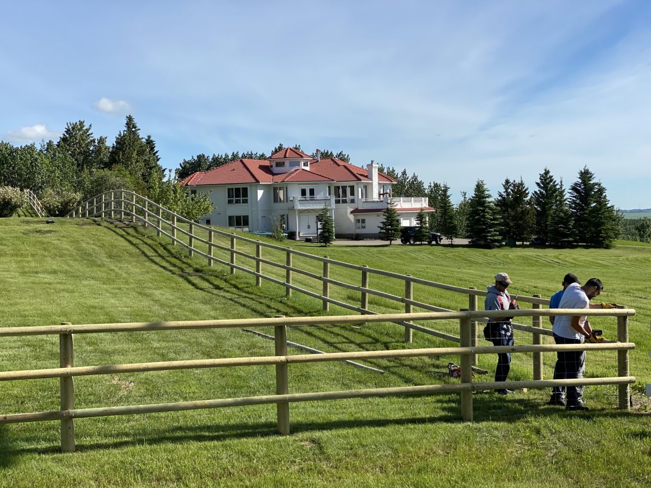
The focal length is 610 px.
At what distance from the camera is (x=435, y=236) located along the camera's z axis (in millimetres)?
53500

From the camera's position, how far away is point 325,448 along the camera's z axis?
5453 mm

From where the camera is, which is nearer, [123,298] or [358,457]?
[358,457]

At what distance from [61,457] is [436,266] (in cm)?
2477

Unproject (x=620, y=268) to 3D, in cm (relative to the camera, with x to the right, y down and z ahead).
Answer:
(1643, 139, 3403)

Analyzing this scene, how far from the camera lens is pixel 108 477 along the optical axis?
488 centimetres

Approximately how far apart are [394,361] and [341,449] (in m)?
4.26

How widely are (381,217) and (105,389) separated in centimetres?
5303

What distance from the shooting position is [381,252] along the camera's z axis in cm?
4141

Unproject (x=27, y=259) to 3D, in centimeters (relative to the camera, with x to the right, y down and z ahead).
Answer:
(-920, 49, 1884)

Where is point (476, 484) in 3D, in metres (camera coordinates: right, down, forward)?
(1.17, 1.87, 4.75)

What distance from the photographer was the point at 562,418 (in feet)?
20.9

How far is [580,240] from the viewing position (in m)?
53.9

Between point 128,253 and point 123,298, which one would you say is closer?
point 123,298

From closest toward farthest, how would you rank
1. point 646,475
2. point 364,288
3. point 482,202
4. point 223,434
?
point 646,475 → point 223,434 → point 364,288 → point 482,202

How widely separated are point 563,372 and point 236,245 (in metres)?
19.6

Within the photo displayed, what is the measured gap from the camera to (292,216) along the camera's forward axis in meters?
58.8

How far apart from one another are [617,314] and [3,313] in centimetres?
1088

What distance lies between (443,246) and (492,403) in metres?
43.2

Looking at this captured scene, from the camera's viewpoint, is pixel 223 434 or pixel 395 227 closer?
pixel 223 434

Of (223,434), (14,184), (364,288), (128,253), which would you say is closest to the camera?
(223,434)

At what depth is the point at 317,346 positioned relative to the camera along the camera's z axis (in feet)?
34.2

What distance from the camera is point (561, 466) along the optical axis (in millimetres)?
5102
